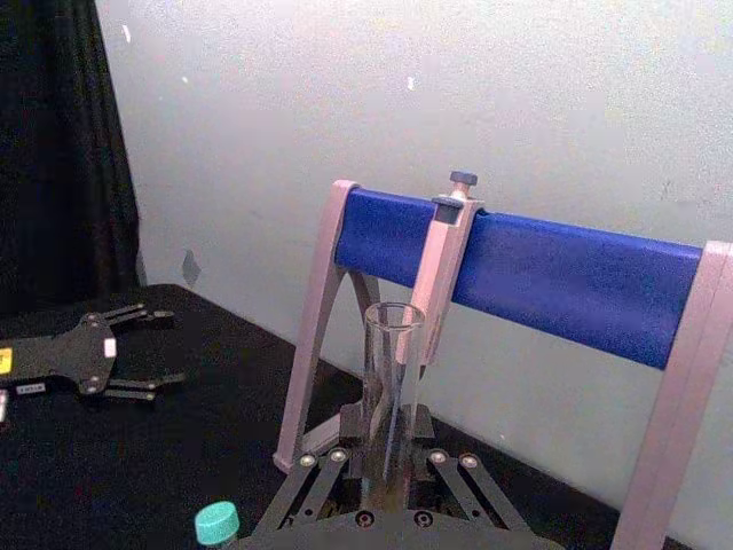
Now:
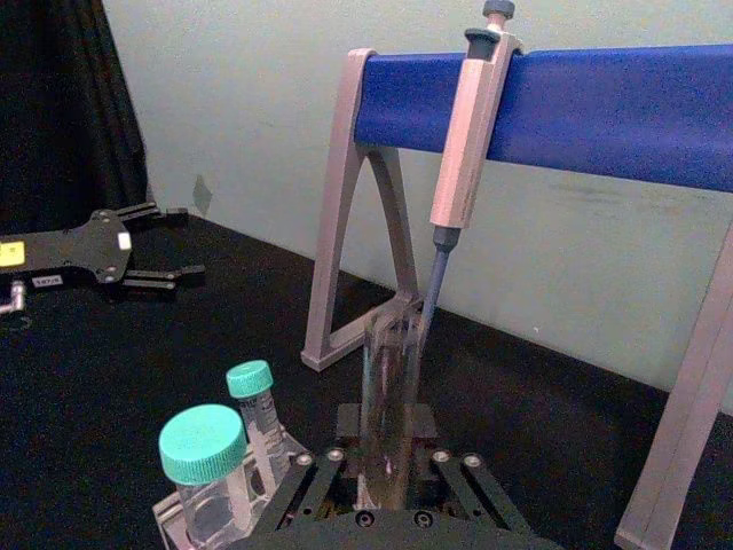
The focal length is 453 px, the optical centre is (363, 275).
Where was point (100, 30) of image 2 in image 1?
[108, 110]
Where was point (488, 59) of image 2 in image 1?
[453, 222]
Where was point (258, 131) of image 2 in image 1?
[249, 218]
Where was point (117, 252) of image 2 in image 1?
[102, 360]
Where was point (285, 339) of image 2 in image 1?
[259, 434]
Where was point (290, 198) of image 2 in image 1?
[275, 284]
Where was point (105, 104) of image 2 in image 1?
[105, 176]
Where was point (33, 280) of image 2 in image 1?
[17, 388]
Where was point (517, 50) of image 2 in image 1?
[480, 210]
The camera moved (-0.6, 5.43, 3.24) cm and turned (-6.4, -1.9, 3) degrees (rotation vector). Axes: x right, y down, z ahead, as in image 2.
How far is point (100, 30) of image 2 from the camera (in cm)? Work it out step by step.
Same point in image 1: (108, 110)
Lens distortion: small
Without the rotation = (108, 110) rotated by (6.4, 1.9, -3) degrees = (106, 68)
Shift in y = 68 - 30 = 38 px
Pixels from centre = 68 - 275 = -207 px
Depth = (focal length * move down - pixels from centre * move ahead) / shift = (453 * 5.43 - (-207) * 3.24) / 38 = (2459.79 - (-670.68)) / 38 = 3130.47 / 38 = 82.4 cm
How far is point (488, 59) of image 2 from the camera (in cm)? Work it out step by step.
Same point in image 1: (453, 222)
Lens distortion: small
Without the rotation = (453, 222) rotated by (6.4, 1.9, -3) degrees = (466, 164)
Shift in y = 164 - 59 = 105 px
Pixels from centre = 164 - 275 = -111 px
Depth = (focal length * move down - pixels from centre * move ahead) / shift = (453 * 5.43 - (-111) * 3.24) / 105 = (2459.79 - (-359.64)) / 105 = 2819.43 / 105 = 26.9 cm
